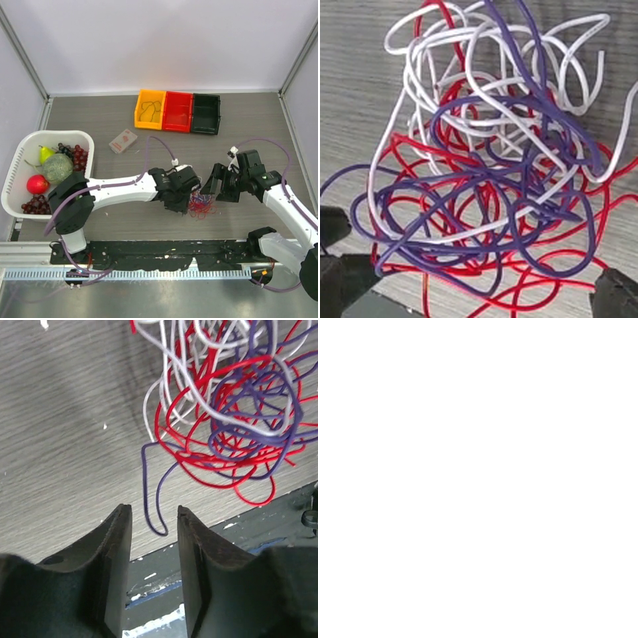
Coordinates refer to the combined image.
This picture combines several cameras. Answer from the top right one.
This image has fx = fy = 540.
What's the camera's distance to the point at (497, 28)? (in cm) Leave out the unit.
Answer: 17.9
Checking: how far is the point at (551, 104) from my camera right now? (in cm) Leave out the unit.
Answer: 17.7
Give the 3D distance separating the point at (613, 244) and the point at (551, 104). (in cm) Leave out the unit.
Answer: 7.5
What distance is the point at (400, 213) from the camera at? (in cm) Leave out the unit.
Answer: 28.5
How much is the distance from the point at (497, 28) to the point at (489, 47)? (in cm) Leave out the unit.
Answer: 4.0
From this vantage point, how far off is the point at (465, 30)? (in cm) Leave out the unit.
Answer: 17.7
